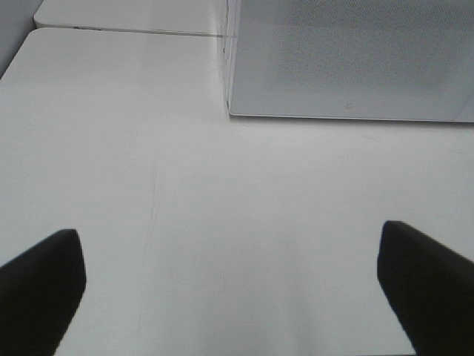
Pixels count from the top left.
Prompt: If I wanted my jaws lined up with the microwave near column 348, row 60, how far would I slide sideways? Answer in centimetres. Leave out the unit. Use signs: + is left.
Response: -15.3

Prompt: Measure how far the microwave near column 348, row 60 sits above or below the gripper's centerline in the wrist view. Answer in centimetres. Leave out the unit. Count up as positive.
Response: 2.6

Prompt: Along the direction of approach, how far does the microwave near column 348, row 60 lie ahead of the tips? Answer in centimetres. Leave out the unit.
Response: 39.1

